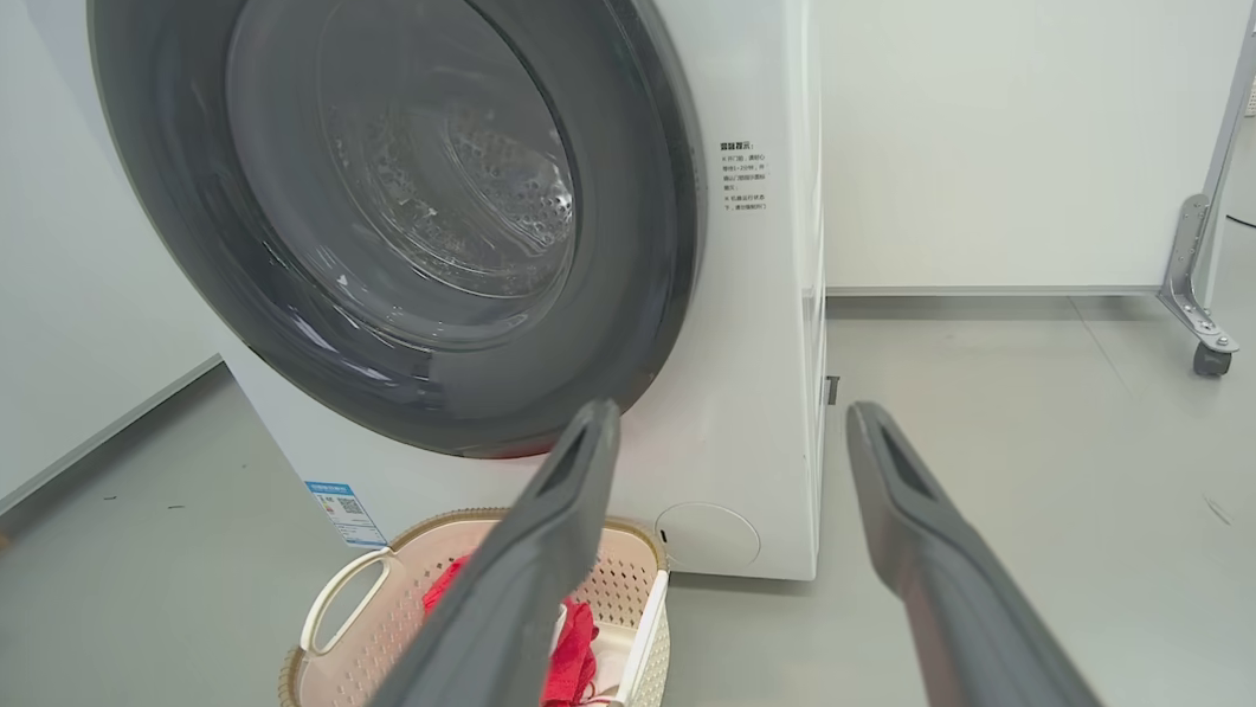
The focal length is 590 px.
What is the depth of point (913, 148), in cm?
89.0
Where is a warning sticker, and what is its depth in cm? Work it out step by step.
Location: (742, 160)
Edge pixels: (742, 141), (745, 210)
Apparent size = √((745 − 742)² + (210 − 141)²) = 69 px
Actual size ≈ 4.3 cm
Depth = focal length × actual size ÷ apparent size = 590 × 4.3 ÷ 69 = 36.8 cm
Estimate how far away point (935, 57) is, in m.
0.811
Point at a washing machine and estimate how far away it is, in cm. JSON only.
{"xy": [469, 136], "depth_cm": 43.4}
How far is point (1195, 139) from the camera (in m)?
0.803
